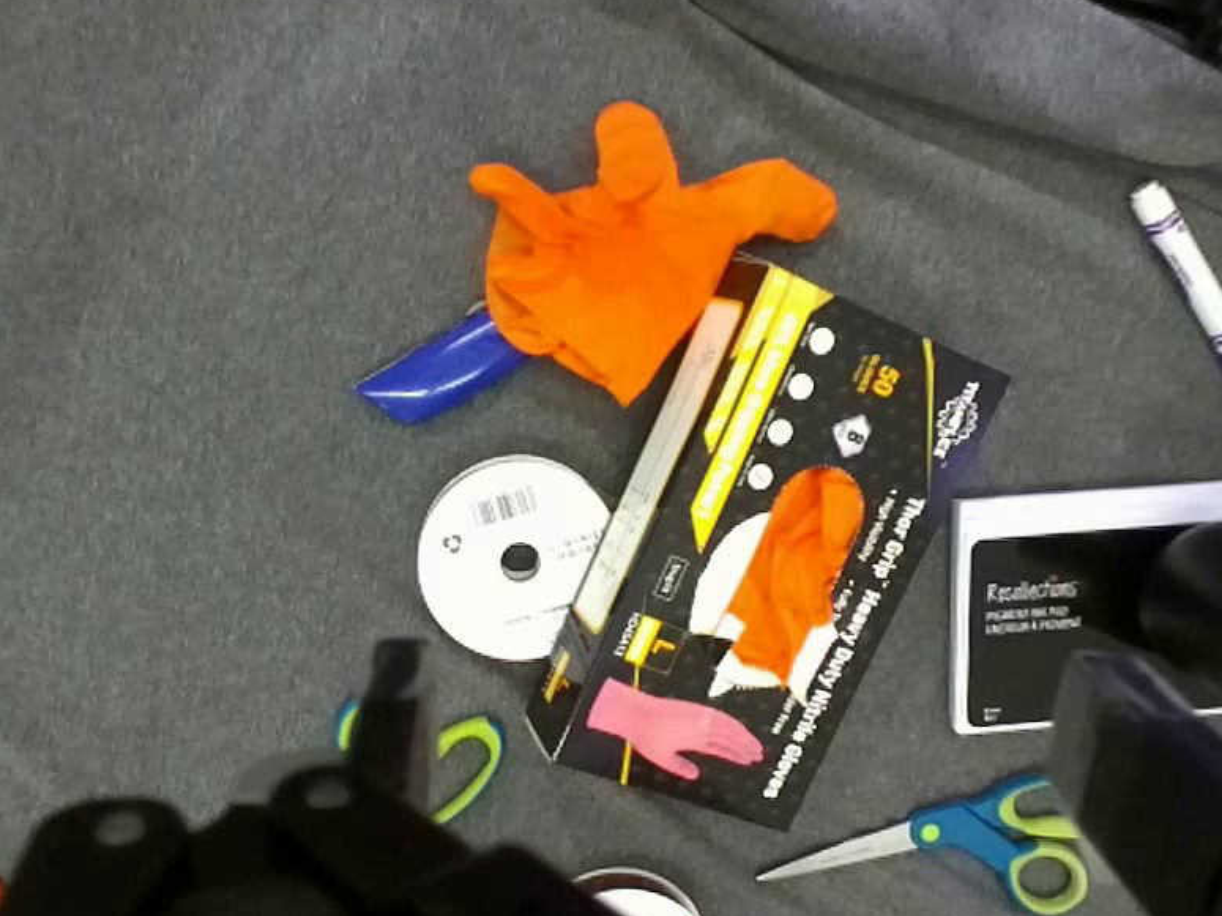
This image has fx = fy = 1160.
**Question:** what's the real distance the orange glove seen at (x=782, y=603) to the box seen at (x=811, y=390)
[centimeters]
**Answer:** 9.7 cm

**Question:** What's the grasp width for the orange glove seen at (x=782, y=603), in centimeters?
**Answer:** 4.0 cm

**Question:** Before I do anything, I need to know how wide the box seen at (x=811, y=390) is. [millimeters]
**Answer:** 140 mm

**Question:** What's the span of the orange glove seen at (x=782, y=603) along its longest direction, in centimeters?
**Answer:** 9.8 cm

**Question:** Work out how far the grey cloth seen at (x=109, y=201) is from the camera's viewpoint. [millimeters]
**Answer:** 540 mm

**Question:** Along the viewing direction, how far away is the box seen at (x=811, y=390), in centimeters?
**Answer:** 50.6 cm

